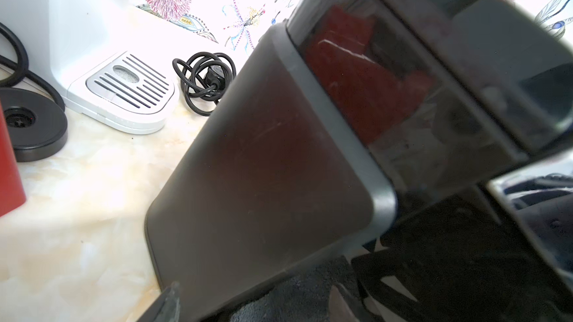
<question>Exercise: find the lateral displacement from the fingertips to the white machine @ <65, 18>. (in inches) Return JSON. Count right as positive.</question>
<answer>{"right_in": -6.1}</answer>
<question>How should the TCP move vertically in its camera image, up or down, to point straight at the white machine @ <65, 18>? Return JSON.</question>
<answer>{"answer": "up"}</answer>
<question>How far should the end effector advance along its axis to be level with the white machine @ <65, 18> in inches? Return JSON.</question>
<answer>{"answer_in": 5.9}</answer>
